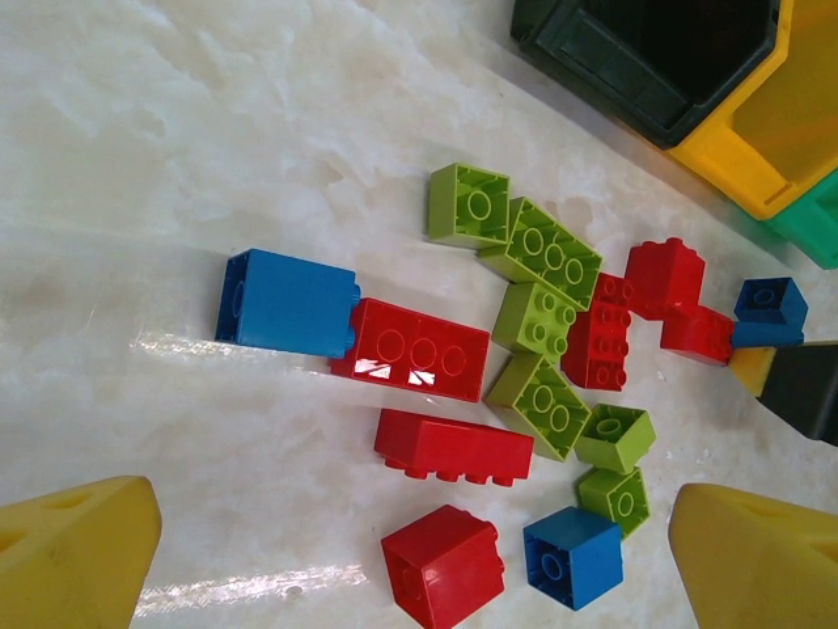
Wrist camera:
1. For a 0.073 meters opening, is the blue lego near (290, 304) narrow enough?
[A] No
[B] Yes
B
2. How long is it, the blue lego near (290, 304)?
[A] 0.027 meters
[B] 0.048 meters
B
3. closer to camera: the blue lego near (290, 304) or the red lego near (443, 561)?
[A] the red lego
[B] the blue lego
B
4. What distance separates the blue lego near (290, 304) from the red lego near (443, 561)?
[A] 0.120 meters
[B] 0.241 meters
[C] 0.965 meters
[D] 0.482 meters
A
